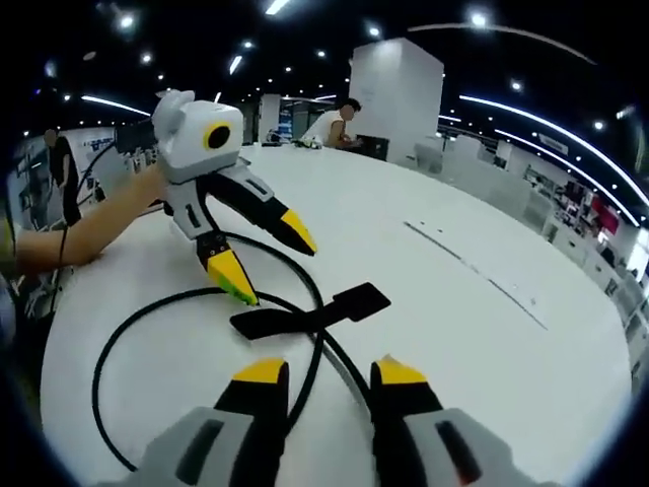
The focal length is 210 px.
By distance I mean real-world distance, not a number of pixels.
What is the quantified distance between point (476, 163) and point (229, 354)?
1.08 meters

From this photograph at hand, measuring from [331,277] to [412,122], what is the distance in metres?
3.10

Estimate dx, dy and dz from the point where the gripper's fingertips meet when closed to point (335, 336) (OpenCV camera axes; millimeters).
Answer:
(-6, 4, 26)

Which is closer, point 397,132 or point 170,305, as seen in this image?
point 170,305

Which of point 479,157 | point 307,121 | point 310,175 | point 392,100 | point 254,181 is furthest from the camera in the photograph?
point 307,121

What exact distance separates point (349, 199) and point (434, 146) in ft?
7.36

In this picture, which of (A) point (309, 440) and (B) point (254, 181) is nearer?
(A) point (309, 440)

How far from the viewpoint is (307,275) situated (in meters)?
0.20

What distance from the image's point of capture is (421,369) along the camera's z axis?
0.13 metres

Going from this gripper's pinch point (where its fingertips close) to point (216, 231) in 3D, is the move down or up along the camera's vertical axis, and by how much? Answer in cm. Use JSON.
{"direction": "up", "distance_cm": 7.6}

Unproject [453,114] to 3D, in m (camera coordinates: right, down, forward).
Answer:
(3.374, -3.864, 4.009)

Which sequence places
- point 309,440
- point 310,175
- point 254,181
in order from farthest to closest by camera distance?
point 310,175
point 254,181
point 309,440

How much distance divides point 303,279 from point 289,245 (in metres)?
0.04

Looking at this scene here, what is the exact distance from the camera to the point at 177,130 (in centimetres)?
11.8

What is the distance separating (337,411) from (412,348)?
77 mm

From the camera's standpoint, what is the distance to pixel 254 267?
213 mm

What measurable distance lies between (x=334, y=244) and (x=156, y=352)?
226 mm

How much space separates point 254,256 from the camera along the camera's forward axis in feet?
0.75

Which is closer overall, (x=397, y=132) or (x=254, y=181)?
(x=254, y=181)

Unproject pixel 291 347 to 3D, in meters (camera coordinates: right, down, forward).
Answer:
(-0.026, 0.064, 0.142)

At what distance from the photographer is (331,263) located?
0.23 meters

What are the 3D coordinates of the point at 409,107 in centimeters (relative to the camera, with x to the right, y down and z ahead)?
(111.1, -206.7, 222.9)

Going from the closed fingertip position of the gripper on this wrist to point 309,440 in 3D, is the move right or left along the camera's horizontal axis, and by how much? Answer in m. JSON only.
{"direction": "left", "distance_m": 0.021}

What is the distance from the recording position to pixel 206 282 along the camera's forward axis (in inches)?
7.27

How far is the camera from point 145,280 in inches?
6.69

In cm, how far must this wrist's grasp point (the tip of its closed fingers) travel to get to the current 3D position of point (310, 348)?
2.9

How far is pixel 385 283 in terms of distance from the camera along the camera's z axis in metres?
0.21
